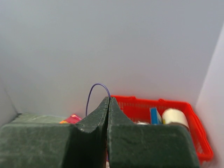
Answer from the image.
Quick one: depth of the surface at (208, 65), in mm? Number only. 611
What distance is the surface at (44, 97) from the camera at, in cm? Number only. 91.5
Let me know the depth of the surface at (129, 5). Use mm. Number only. 555
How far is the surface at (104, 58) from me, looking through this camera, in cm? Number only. 69.8
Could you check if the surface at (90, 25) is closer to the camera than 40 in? Yep
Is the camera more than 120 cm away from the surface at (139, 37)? Nope
